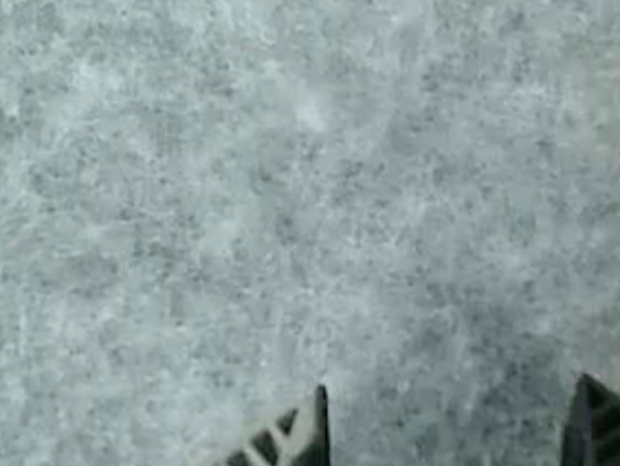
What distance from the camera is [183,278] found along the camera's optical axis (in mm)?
134

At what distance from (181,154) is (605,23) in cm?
5.8

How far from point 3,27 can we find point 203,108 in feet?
0.10

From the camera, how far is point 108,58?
0.456 ft

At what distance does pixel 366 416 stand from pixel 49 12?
0.226ft

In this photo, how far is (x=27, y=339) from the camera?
13.5 cm

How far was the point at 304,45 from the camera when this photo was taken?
0.442ft

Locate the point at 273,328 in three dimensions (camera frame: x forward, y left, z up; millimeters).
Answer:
(131, 5, -12)

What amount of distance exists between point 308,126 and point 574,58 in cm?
3.6

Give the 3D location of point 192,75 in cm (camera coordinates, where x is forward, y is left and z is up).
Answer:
(13.7, 1.5, 2.1)

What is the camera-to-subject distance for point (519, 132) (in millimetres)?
129

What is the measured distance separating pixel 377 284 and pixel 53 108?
5.0cm

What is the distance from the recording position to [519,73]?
0.13 m

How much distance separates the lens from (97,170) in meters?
0.14

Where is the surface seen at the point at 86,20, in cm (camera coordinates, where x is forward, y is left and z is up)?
(14.0, 3.0, 2.8)

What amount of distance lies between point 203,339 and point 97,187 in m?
0.03

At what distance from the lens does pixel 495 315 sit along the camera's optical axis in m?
0.13

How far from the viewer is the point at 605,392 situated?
0.357 feet
